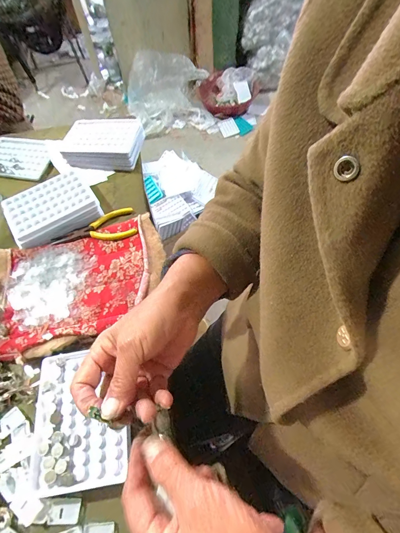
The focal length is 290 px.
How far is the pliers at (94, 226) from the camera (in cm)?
43.8
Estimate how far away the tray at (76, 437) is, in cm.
30.5
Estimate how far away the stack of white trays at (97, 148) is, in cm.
51.7
